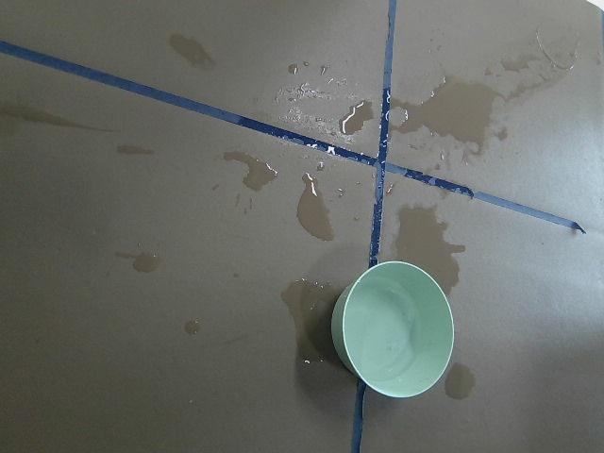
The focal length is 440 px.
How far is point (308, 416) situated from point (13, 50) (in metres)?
0.396

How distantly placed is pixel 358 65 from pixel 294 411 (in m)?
0.368

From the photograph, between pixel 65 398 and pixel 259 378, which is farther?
pixel 259 378

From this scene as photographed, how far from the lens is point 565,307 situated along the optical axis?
0.545 m

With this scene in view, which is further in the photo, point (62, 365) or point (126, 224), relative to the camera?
point (126, 224)

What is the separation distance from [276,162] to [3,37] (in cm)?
24.8

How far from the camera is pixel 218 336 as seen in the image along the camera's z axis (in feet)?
1.227

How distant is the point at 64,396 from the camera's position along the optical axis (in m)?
0.322

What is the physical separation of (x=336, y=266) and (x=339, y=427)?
148mm

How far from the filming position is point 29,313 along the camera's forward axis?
1.062ft

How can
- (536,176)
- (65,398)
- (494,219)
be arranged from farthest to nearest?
1. (536,176)
2. (494,219)
3. (65,398)

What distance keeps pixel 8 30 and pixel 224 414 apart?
362mm

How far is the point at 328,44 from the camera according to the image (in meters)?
0.483

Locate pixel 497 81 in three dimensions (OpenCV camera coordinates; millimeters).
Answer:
(259, -196, 582)

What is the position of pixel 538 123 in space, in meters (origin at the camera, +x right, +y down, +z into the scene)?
(0.322, -0.145, 0.598)

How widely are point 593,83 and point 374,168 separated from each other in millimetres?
446

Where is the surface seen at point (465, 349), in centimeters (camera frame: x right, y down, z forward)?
(17.6, 13.0, 47.2)

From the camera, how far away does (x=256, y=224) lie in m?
0.408

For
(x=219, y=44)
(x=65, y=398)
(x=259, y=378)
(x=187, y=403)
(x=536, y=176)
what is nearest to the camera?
(x=65, y=398)

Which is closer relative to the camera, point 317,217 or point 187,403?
point 187,403

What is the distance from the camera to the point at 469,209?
1.692 feet

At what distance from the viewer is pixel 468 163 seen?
53.0 centimetres

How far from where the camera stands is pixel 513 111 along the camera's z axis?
1.909ft
